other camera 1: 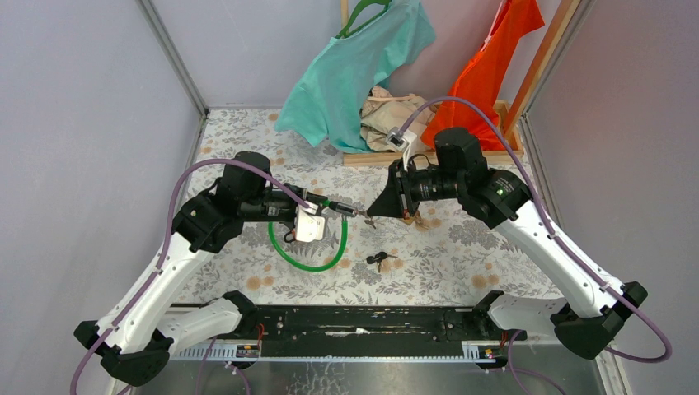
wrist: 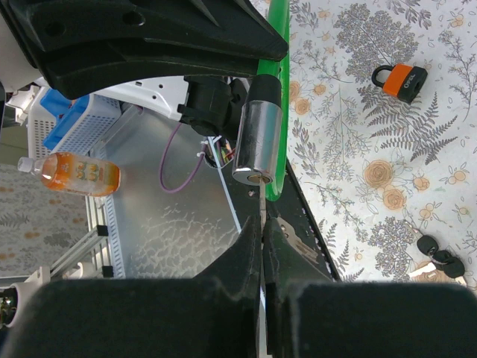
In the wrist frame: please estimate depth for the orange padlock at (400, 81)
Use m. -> 0.430
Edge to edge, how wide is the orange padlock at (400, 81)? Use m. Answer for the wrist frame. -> 0.044
